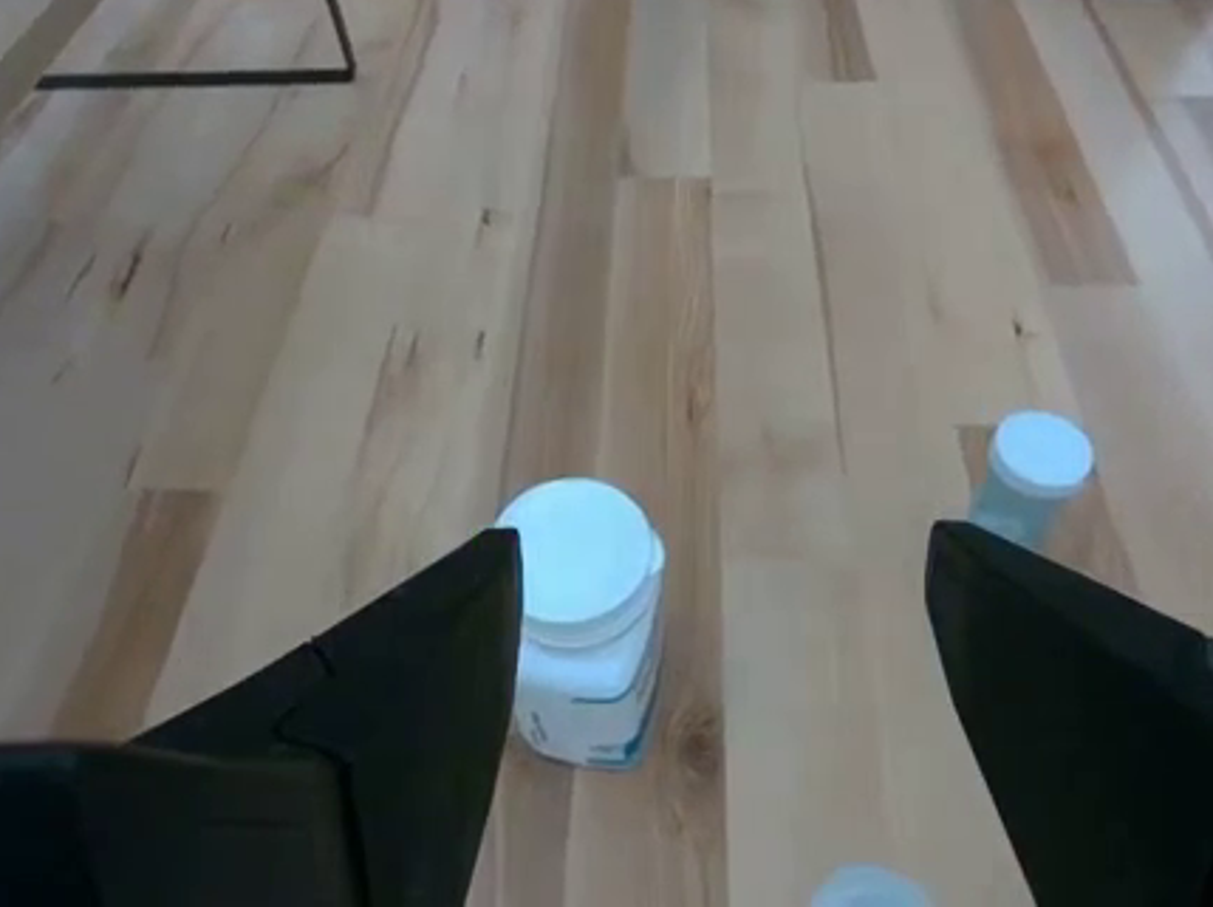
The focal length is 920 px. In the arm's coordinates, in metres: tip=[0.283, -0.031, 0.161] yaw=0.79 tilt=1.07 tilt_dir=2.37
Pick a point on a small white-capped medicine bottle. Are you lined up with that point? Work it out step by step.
Small white-capped medicine bottle: at (589, 648)
Spot straight below the gripper: below the image
Error right in the image ≈ -0.023 m
Error up in the image ≈ 0.039 m
Image right, in the arm's axes = (cos(yaw), sin(yaw)) = (cos(0.79), sin(0.79)) = (0.704, 0.710)
Image up, in the arm's axes = (-sin(yaw), cos(yaw)) = (-0.710, 0.704)
Move = error right × image right + error up × image up = -0.023 × (0.704, 0.710) + 0.039 × (-0.710, 0.704) = (-0.044, 0.011) m
Goal = tip + move = (0.283, -0.031) + (-0.044, 0.011) = (0.239, -0.020) m
Distance to move = √((-0.044)² + 0.011²) = 0.045 m
Lined up (within 0.02 m)? 0.045 ≥ 0.02, so no
